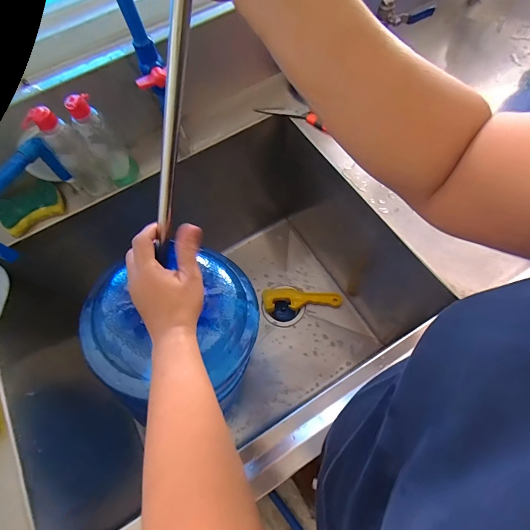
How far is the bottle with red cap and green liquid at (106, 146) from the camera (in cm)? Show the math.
Edges: (69, 94), (133, 183)
Physical size ~ 17.4 cm
Size in pixels = sqrt((133 - 69)**2 + (183 - 94)**2) = 110 px
Focal length ~ 330 px
Distance = focal length * physical size / size in pixels = 330 * 17.4 / 110 = 52.2 cm
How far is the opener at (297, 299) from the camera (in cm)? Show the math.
Edges: (261, 302), (342, 296)
Physical size ~ 21.2 cm
Size in pixels = sqrt((342 - 261)**2 + (302 - 296)**2) = 81 px
Distance = focal length * physical size / size in pixels = 330 * 21.2 / 81 = 86.4 cm
